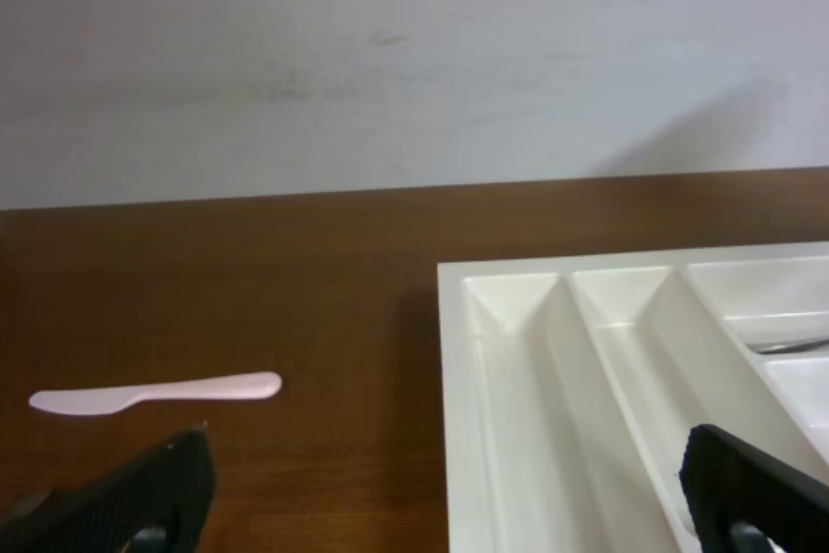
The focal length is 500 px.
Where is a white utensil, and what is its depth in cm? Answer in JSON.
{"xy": [257, 384], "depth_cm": 34.1}
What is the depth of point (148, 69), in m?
0.537
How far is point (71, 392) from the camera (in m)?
0.346
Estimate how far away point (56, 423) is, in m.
0.325
